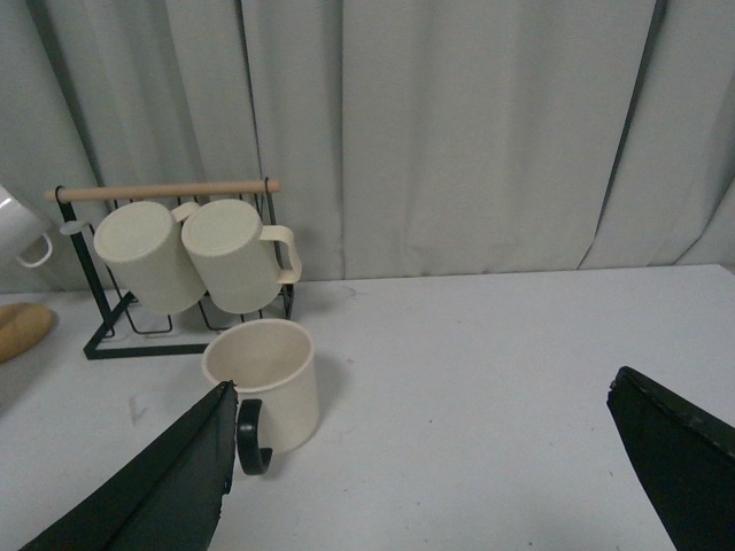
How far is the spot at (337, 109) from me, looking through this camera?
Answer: 509 mm
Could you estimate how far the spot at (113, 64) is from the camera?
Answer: 456 mm
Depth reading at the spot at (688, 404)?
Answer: 83 mm
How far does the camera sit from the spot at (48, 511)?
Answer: 358 mm
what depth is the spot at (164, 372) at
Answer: 494 mm
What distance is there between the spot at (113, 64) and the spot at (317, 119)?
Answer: 211 mm
